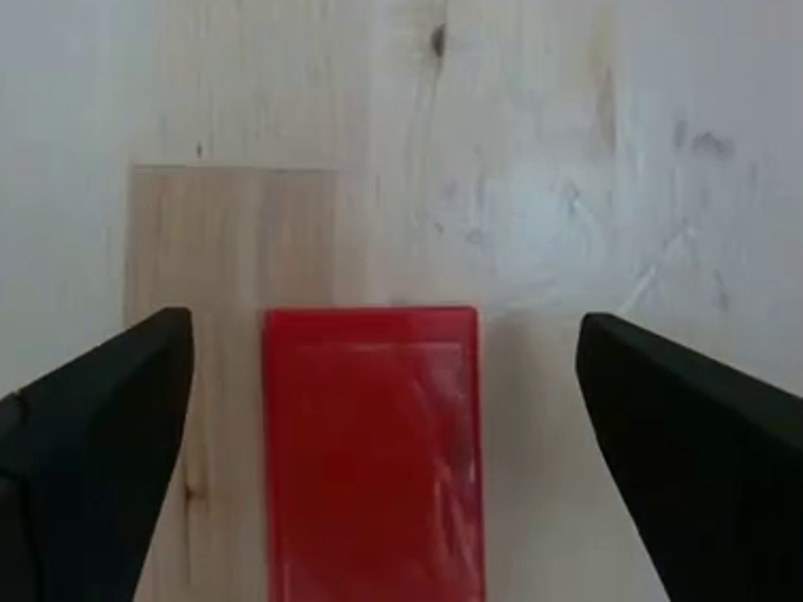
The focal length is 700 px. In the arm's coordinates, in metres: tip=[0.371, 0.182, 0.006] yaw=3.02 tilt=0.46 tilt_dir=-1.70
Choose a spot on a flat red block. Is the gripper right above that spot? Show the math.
Flat red block: pixel (368, 449)
Where the gripper would land: (388, 338)
Error right in the image ≈ -0.004 m
Error up in the image ≈ -0.018 m
Image right, in the arm's axes = (cos(yaw), sin(yaw)) = (cos(3.02), sin(3.02)) = (-0.993, 0.121)
Image up, in the arm's axes = (-sin(yaw), cos(yaw)) = (-0.121, -0.993)
Move = error right · image right + error up · image up = -0.004 · (-0.993, 0.121) + (-0.018) · (-0.121, -0.993) = (0.006, 0.017) m
Target = tip + move = (0.371, 0.182) + (0.006, 0.017) = (0.377, 0.199) m
Distance to move = √(0.006² + 0.017²) = 0.018 m
Lined up (within 0.02 m)? 0.018 < 0.02, so yes
